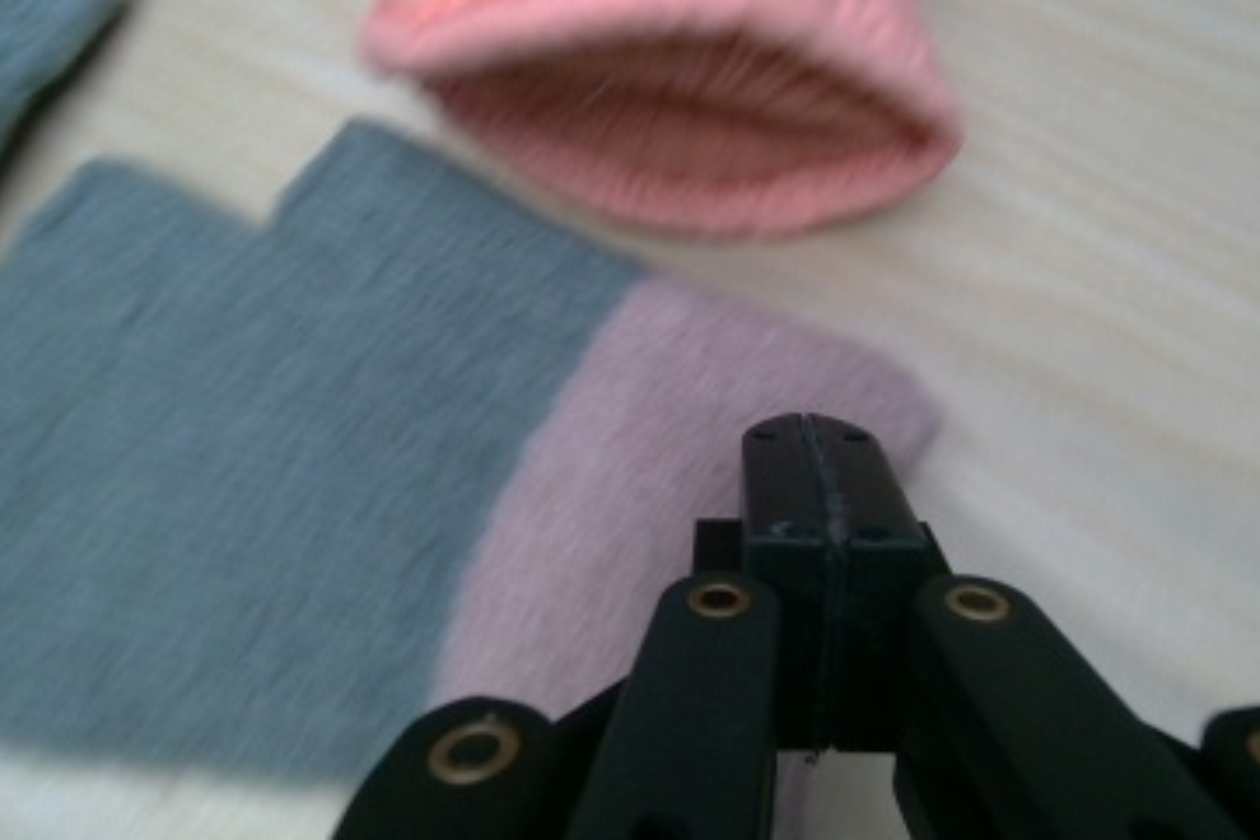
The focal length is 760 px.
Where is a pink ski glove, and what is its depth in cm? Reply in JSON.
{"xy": [673, 96], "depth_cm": 13.5}
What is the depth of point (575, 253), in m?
0.146
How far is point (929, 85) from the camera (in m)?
0.123
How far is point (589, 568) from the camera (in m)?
0.125
